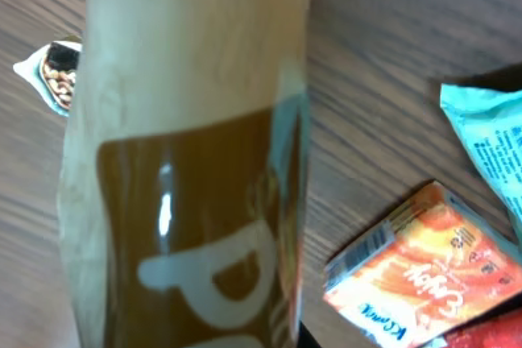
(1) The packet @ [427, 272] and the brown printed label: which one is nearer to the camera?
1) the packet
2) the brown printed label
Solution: 2
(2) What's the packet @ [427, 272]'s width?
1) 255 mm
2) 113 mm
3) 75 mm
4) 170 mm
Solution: 3
